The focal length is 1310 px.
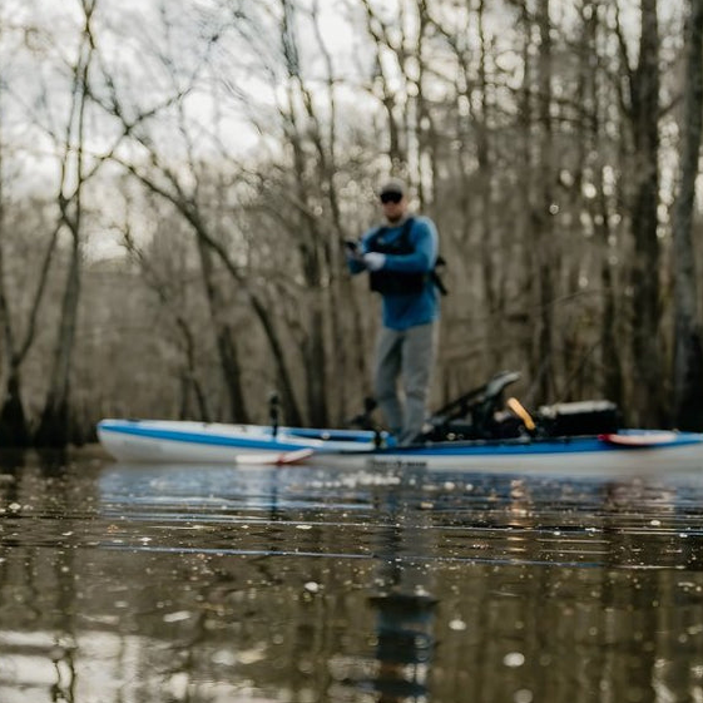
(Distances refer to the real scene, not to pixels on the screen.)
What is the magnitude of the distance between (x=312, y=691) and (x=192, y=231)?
31442mm

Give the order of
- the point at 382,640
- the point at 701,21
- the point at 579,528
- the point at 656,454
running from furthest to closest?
the point at 701,21
the point at 656,454
the point at 579,528
the point at 382,640

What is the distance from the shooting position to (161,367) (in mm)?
39229

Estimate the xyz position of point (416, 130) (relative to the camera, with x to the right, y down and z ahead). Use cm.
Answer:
(98, -333, 1979)

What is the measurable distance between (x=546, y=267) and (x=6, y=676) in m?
18.5

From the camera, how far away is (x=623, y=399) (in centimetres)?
2139

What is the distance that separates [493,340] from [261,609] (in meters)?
17.3

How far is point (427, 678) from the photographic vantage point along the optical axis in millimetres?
2222

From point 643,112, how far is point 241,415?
11.0m

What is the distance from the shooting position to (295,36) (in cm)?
2215

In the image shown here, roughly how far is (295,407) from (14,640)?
73.1 feet

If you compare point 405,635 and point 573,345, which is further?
point 573,345

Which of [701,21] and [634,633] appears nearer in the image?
[634,633]

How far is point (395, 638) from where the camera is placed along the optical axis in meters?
2.62

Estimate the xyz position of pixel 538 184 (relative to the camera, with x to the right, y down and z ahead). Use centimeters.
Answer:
(277, -247, 1945)

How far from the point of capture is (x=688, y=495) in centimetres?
808

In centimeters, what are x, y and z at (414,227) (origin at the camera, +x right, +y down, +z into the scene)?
(53, -105, 1107)

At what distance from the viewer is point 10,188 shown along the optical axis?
103ft

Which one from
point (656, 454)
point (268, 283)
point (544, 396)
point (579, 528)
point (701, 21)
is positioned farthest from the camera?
point (268, 283)

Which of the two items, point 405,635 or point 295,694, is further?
point 405,635

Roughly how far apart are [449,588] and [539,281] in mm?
17506

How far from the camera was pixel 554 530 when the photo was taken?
5115 millimetres

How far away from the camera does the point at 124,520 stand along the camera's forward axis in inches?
208
